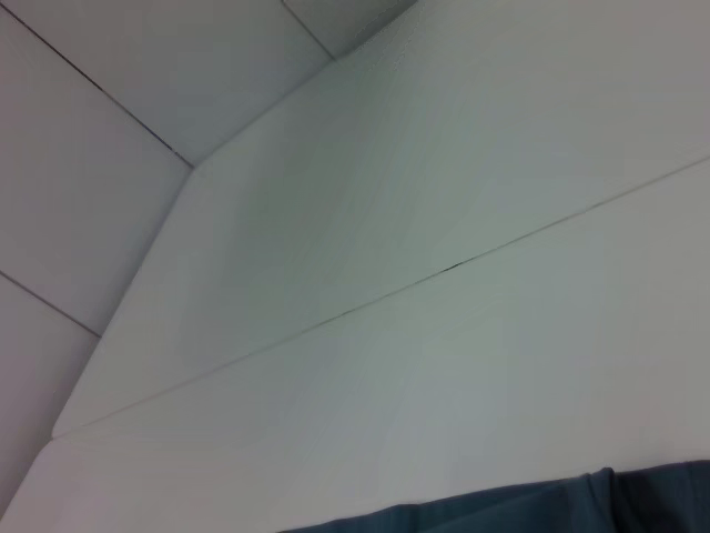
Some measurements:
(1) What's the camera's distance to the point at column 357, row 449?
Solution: 46.2 centimetres
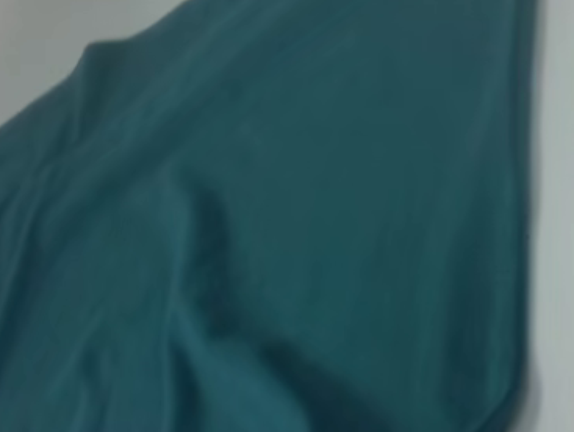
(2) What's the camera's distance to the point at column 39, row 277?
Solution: 56.7 centimetres
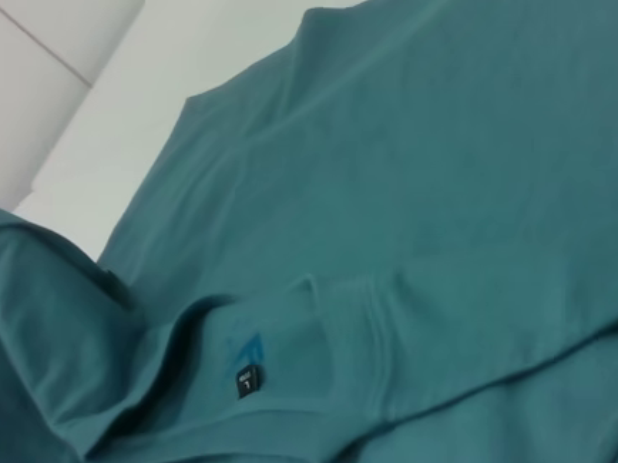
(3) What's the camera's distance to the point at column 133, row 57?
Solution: 103.3 centimetres
